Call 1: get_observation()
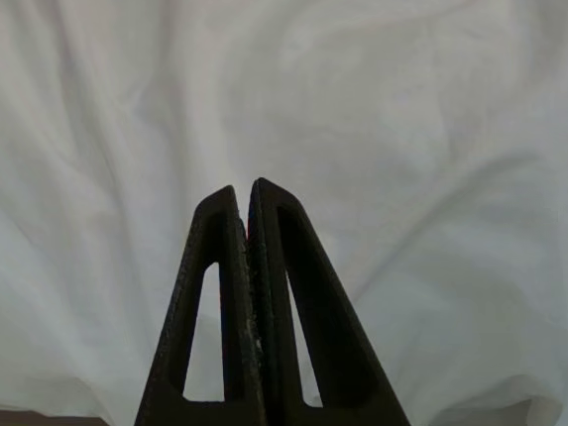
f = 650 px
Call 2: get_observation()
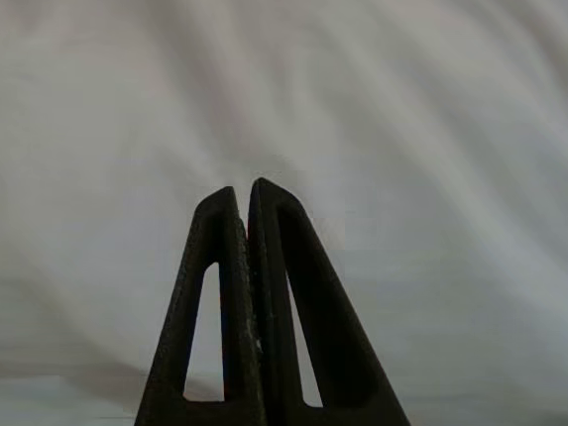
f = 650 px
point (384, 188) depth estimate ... 360 mm
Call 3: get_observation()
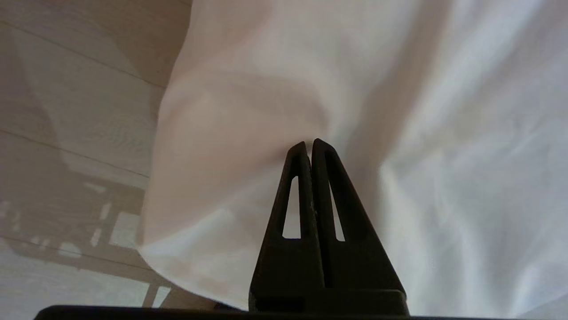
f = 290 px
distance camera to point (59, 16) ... 561 mm
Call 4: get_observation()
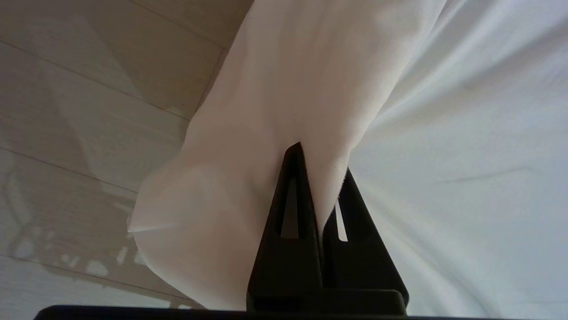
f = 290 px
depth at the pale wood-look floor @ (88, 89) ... 613 mm
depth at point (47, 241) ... 609 mm
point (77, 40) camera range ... 603 mm
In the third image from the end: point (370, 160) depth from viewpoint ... 363 mm
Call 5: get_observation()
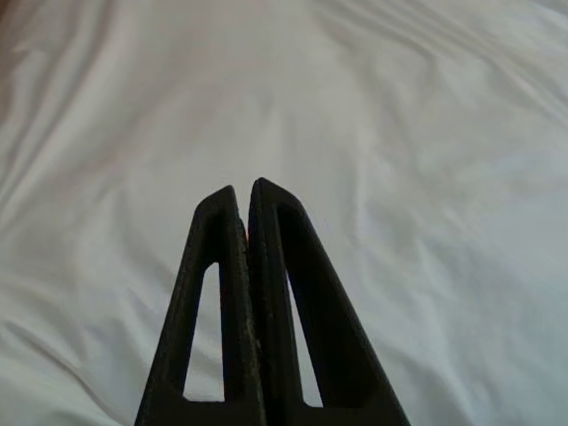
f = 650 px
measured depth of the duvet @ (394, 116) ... 810 mm
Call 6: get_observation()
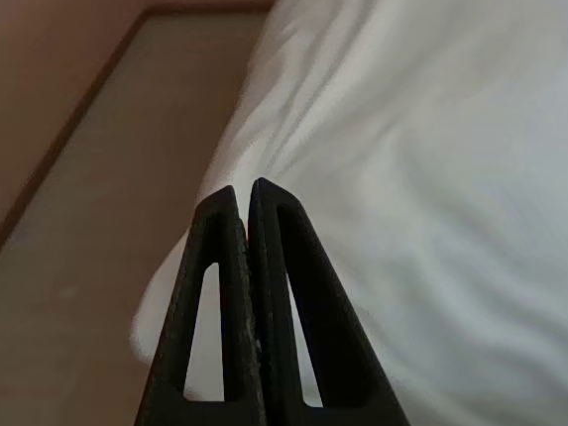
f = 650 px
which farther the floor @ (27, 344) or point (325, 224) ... the floor @ (27, 344)
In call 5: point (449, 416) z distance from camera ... 590 mm
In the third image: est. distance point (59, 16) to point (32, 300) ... 582 mm
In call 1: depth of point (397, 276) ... 360 mm
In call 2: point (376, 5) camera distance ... 405 mm
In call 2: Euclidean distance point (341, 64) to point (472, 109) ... 76 mm
